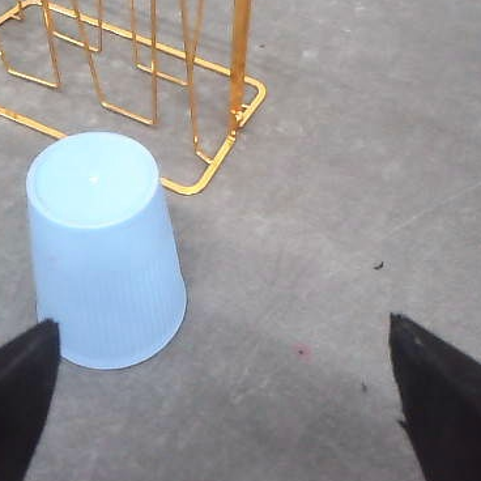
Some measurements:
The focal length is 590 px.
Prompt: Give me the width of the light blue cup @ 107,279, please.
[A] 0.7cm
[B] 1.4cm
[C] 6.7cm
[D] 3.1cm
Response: [C] 6.7cm

